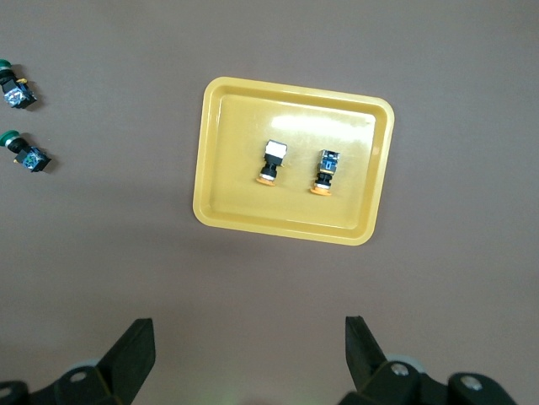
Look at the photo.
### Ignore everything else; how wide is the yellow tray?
33.1 cm

